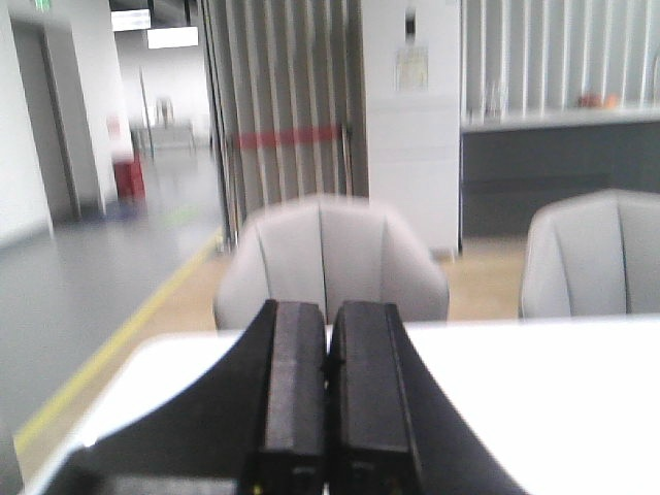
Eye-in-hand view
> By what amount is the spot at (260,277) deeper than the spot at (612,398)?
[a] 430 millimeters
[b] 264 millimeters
a
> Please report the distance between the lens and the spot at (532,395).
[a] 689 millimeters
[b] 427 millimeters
a
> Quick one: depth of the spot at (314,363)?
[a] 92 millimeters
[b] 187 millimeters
a
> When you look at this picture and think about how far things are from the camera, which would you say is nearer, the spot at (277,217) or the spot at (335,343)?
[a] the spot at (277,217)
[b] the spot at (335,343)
b
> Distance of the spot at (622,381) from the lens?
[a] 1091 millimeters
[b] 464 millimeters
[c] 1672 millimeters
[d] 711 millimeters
d
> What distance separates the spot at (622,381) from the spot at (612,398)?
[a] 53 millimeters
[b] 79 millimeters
a
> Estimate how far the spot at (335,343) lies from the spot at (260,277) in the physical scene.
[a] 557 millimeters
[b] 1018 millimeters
b
